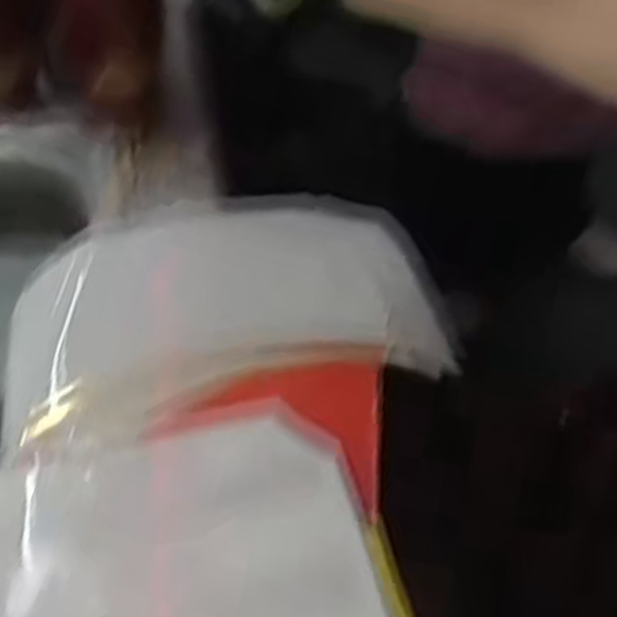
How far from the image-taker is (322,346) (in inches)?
22.51

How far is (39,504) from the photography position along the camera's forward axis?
1.625 feet

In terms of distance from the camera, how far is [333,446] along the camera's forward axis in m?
0.522

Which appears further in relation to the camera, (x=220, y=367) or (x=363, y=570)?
(x=220, y=367)

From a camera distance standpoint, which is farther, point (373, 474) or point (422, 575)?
point (422, 575)

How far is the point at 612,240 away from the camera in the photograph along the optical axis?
5.055ft

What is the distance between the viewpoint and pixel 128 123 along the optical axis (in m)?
0.736

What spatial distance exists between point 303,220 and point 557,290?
0.975 m

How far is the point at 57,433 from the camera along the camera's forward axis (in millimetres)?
531

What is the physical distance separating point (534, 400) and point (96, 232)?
0.598m

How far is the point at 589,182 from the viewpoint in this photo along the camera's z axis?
4.762 feet

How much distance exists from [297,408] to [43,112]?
1.275 feet

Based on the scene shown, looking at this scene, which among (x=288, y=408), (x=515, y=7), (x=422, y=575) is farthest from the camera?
(x=422, y=575)

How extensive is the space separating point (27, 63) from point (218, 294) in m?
0.291

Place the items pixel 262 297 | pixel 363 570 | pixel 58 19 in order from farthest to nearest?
pixel 58 19 → pixel 262 297 → pixel 363 570

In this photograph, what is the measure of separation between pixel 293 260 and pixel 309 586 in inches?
9.27

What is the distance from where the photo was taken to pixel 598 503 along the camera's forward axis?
0.992 metres

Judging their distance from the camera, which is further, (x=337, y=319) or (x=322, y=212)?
(x=322, y=212)

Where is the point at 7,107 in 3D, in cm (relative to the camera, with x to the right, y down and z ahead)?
(-26.8, -18.0, 76.1)

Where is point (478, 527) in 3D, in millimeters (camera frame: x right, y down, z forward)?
(168, 220, 945)

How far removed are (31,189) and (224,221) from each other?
20.5cm

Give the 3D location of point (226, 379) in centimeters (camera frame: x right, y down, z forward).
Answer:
(-5.1, 4.4, 55.6)

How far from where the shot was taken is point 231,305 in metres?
0.595
